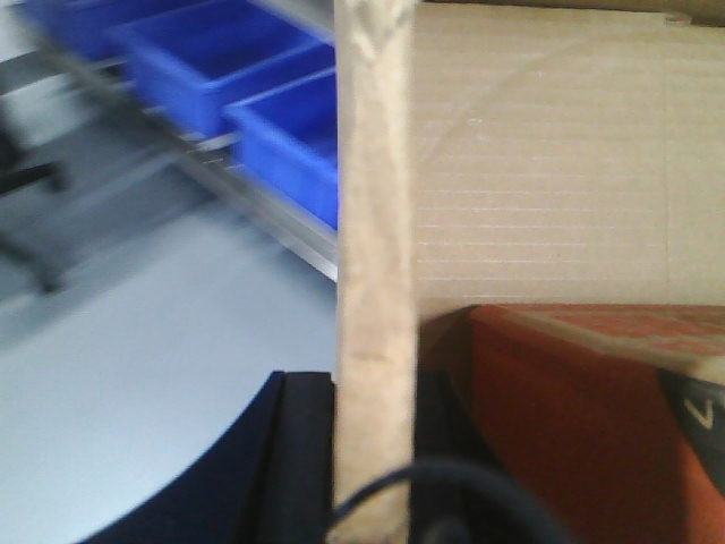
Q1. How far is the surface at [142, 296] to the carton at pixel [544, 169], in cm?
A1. approx. 102.5 centimeters

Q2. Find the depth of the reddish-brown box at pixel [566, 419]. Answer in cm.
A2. approx. 15.3 centimeters

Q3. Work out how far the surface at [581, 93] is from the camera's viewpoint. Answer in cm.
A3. approx. 26.1 centimeters

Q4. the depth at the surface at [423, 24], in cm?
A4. approx. 26.8 centimeters

